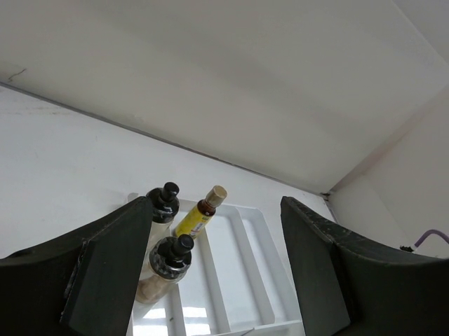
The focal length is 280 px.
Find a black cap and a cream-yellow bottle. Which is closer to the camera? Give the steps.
Black cap: at (170, 189), depth ≈ 41.8 cm
Cream-yellow bottle: at (201, 213), depth ≈ 48.3 cm
Compare the depths: 41.8 < 48.3
Closer: black cap
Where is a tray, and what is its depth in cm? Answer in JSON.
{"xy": [236, 290], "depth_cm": 53.5}
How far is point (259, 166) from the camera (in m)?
0.909
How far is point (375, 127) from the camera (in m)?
0.887
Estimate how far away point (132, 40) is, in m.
0.563
